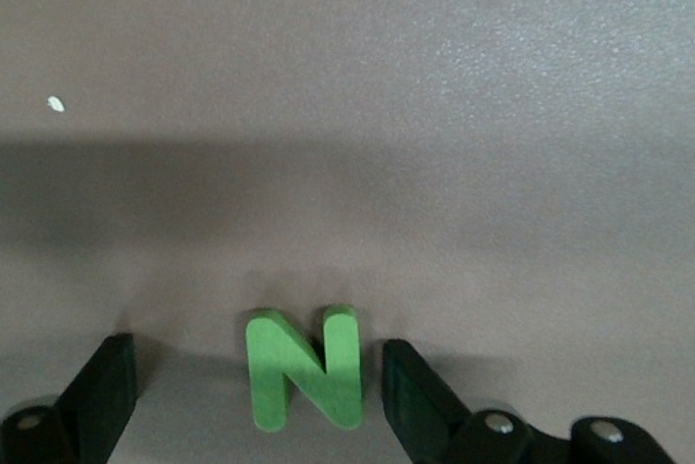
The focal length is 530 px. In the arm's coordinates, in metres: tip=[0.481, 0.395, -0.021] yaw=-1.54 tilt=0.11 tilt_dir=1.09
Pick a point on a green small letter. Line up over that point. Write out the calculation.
Green small letter: at (281, 353)
Spot straight below the gripper: (262, 349)
Offset right in the image: about 0.009 m
Offset up in the image: about 0.009 m
Image right, in the arm's axes = (cos(yaw), sin(yaw)) = (cos(-1.54), sin(-1.54)) = (0.031, -1.000)
Image up, in the arm's axes = (-sin(yaw), cos(yaw)) = (1.000, 0.031)
Move = offset right * image right + offset up * image up = 0.009 * (0.031, -1.000) + 0.009 * (1.000, 0.031) = (0.009, -0.009) m
New position = tip + move = (0.481, 0.395) + (0.009, -0.009) = (0.490, 0.386) m
Distance to move = sqrt(0.009^2 + (-0.009)^2) = 0.013 m
Lined up to begin with (within 0.02 m)? 0.013 < 0.02, so yes
